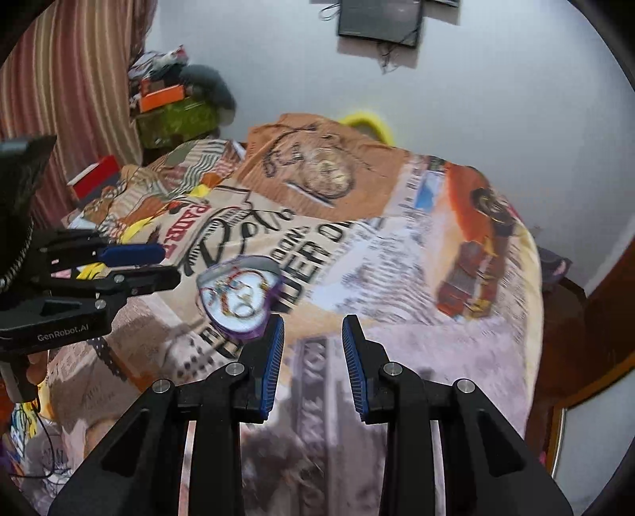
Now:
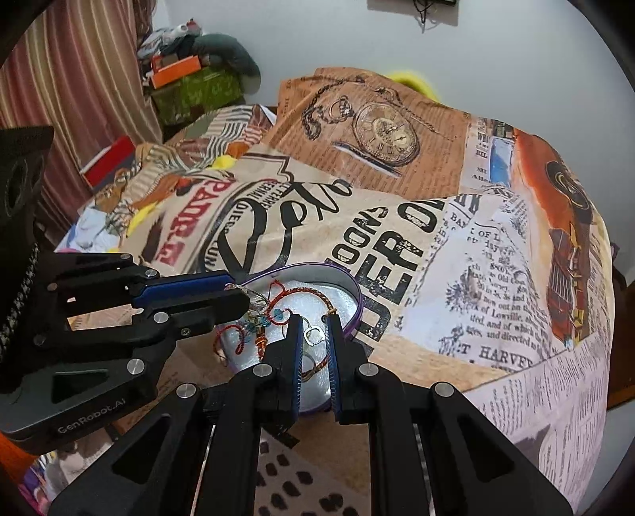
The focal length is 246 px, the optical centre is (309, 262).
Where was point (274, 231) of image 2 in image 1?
[235, 240]
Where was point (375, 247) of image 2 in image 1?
[298, 250]
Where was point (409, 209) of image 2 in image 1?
[324, 228]
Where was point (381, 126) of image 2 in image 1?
[324, 167]
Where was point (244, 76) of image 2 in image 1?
[221, 109]
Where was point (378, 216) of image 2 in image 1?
[302, 232]
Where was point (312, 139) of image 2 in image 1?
[269, 177]
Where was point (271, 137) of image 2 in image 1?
[239, 173]
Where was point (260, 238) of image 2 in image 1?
[226, 243]
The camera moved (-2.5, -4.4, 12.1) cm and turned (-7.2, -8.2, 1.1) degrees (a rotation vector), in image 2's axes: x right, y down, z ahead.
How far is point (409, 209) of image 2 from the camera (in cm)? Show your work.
In image 1: (324, 228)
Lens distortion: too large to triangulate
Estimated depth ≈ 22.1 cm
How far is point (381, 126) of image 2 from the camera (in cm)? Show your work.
In image 1: (324, 167)
Lens distortion: too large to triangulate
Estimated depth ≈ 37.4 cm
